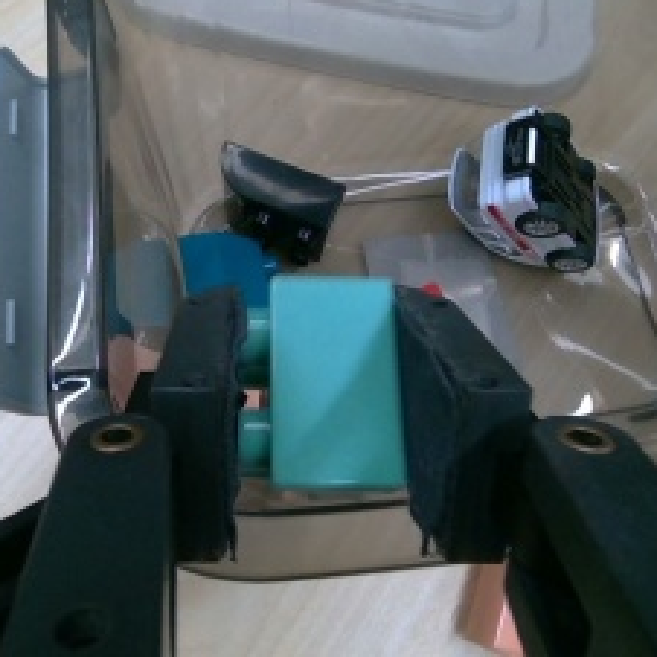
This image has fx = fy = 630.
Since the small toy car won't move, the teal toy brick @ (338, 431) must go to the right in the image to meet it.
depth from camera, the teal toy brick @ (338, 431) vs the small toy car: closer
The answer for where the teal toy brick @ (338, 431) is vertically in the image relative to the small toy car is down.
